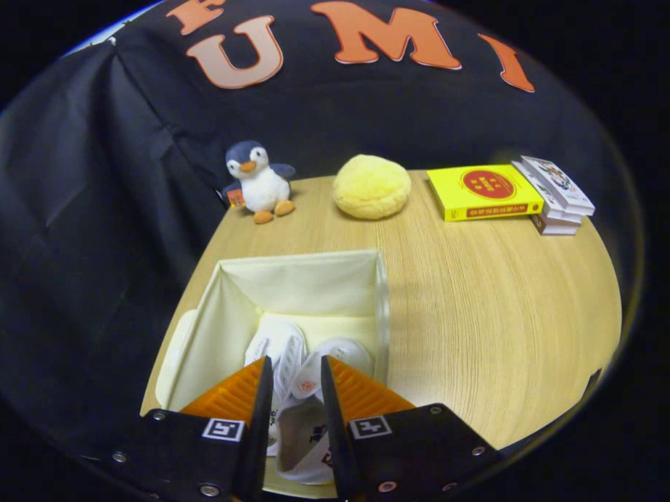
<question>How far into the scene is the spot at column 159, row 212, counting from the camera? Round it. Spell it out.</question>
<answer>twenty-eight inches</answer>
<question>How far is the spot at column 333, row 293 from me, looking through this camera? Round it. Spell it out.</question>
<answer>eleven inches</answer>
<question>How far is the spot at column 417, row 342 from me, looking through this camera? Round it. Spell it out.</question>
<answer>thirteen inches</answer>
<question>Along the viewing direction, how far away is the spot at column 105, row 213? Round it. Spell it out.</question>
<answer>nineteen inches</answer>
<question>Length of the straight line joining the spot at column 437, row 328 and the spot at column 214, row 326? Round it. Spell it out.</question>
<answer>twelve inches</answer>
<question>What's the depth of the spot at column 214, row 326 in this frame? Round it. Spell it out.</question>
<answer>nine inches</answer>
